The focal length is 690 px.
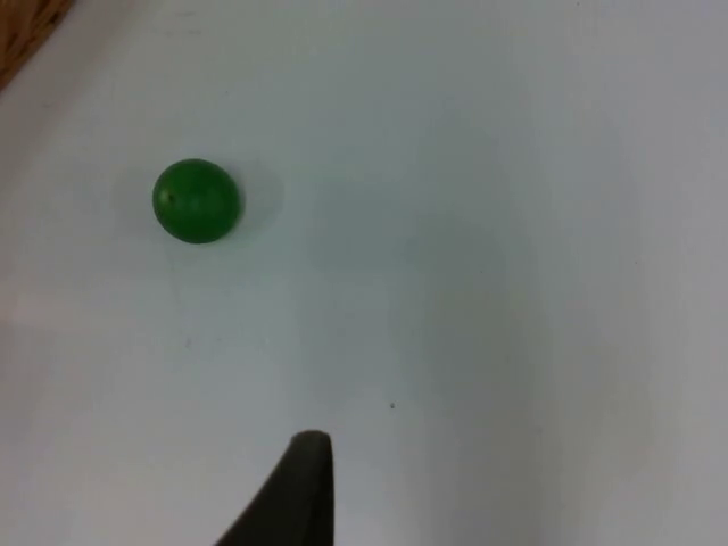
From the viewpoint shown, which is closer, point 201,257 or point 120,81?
point 201,257

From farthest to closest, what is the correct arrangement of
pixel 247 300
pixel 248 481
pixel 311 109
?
1. pixel 311 109
2. pixel 247 300
3. pixel 248 481

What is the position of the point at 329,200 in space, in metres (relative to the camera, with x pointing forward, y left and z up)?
(0.389, 0.019, 0.052)

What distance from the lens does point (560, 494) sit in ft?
1.13

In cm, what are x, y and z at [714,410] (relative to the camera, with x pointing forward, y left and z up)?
(34.9, -17.6, -5.9)

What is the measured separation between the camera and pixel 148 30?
424 mm

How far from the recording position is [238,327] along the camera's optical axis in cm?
37.3

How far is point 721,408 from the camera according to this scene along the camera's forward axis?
349mm

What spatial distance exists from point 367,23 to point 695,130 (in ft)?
0.65

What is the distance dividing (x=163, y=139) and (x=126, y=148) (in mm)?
22

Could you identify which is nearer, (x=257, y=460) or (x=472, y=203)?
(x=257, y=460)

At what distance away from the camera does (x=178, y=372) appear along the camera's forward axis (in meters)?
0.37

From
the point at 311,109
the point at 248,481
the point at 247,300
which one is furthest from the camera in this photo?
the point at 311,109

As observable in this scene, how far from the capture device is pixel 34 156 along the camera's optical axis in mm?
406

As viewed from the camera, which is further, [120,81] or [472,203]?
[120,81]

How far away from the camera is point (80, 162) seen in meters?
0.40

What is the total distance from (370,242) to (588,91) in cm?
15.2

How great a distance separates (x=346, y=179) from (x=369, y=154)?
0.02 metres

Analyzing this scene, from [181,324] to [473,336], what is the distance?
0.16 m

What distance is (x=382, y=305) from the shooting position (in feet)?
1.22

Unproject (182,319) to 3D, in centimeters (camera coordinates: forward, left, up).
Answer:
(37.6, 9.8, -1.4)

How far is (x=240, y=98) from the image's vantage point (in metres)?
0.41

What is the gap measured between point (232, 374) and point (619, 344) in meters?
0.20
